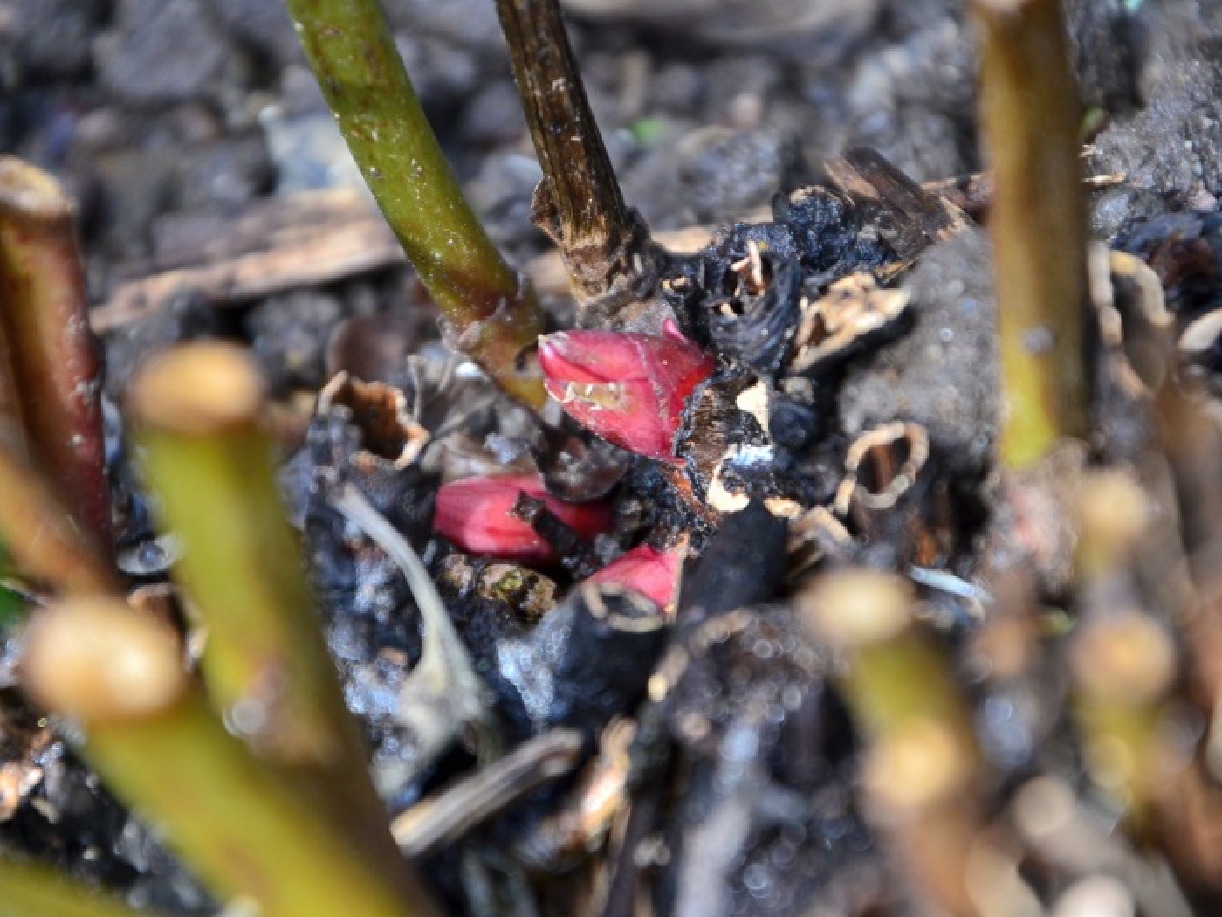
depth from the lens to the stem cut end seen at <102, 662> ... 13 cm
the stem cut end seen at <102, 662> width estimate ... 1 cm
